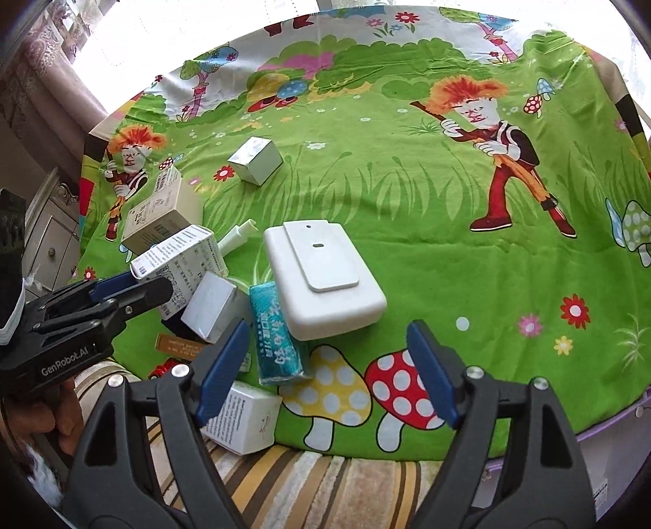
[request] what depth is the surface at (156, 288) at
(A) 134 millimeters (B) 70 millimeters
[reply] (A)
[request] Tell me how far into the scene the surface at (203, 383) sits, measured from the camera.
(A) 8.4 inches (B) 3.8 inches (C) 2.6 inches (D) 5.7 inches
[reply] (C)
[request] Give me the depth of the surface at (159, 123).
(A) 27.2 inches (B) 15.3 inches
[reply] (B)
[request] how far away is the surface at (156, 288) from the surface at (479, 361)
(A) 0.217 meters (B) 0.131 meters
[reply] (A)
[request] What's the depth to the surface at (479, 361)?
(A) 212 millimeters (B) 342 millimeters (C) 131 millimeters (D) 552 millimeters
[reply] (C)
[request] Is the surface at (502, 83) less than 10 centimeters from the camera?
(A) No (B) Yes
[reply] (A)
